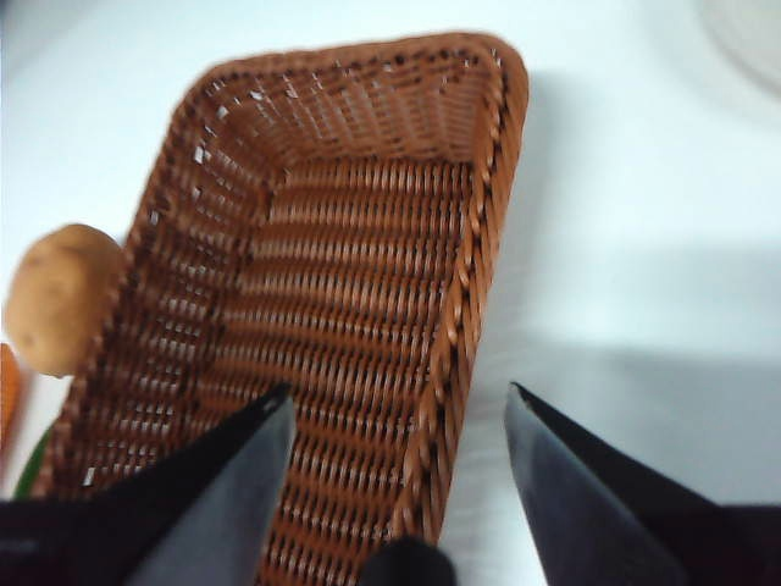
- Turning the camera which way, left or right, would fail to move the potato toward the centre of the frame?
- Right.
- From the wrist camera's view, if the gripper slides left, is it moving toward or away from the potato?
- Toward.
